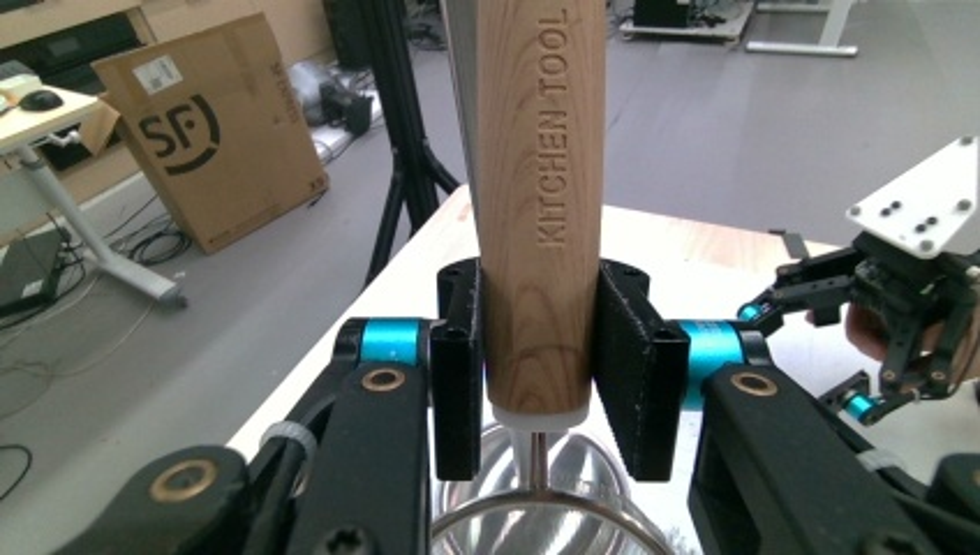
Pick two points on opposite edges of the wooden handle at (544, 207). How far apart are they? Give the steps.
Physical size ≈ 2.3 cm
Endpoints: (479, 207), (599, 208)
Size in pixels = √((599 - 479)² + (208 - 207)²) = 120 px
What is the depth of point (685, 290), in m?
0.533
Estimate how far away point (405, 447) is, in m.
0.058
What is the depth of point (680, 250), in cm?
59.7
